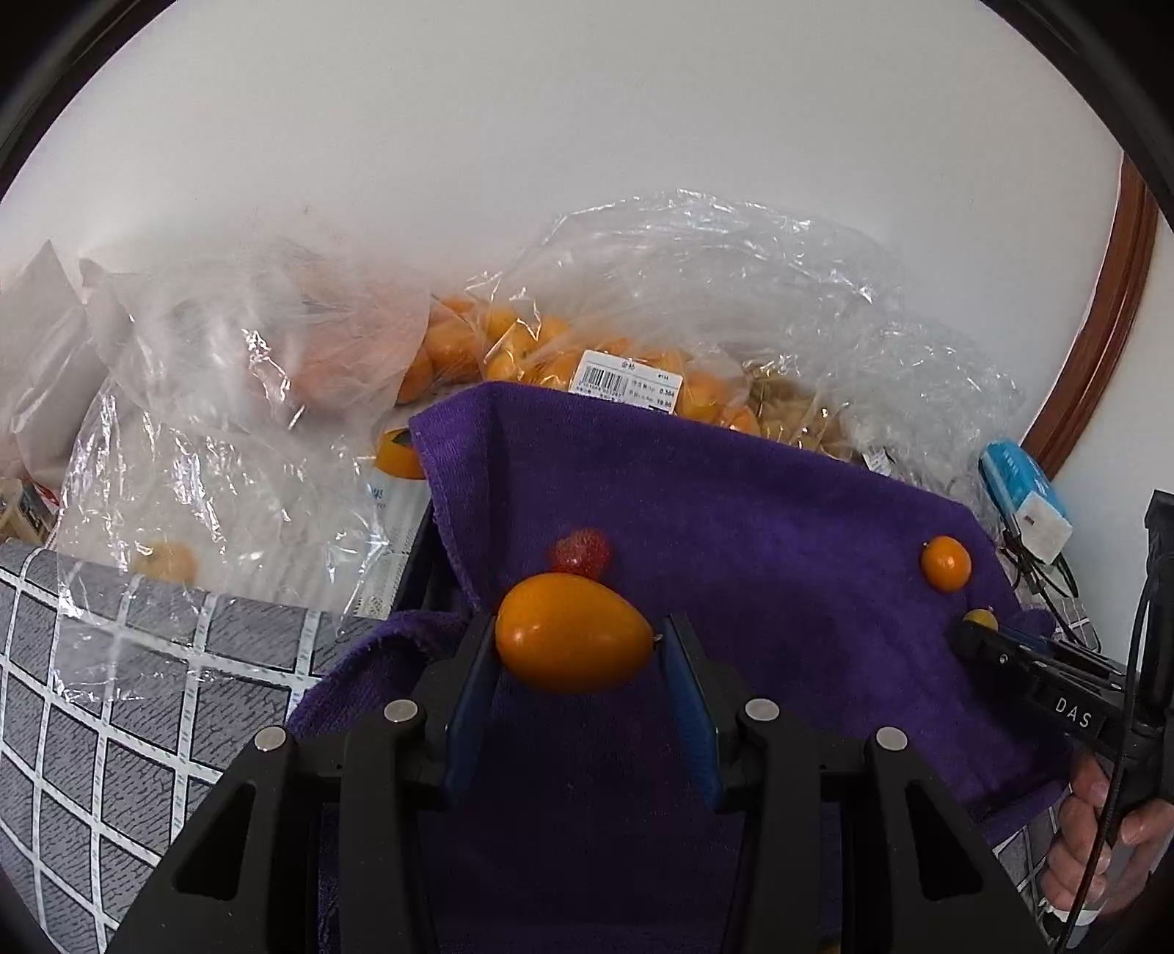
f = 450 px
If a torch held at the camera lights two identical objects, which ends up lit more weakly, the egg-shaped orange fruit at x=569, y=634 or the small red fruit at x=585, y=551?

the small red fruit

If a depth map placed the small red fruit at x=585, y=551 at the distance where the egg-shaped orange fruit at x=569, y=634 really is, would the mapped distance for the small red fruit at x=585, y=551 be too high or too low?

too low

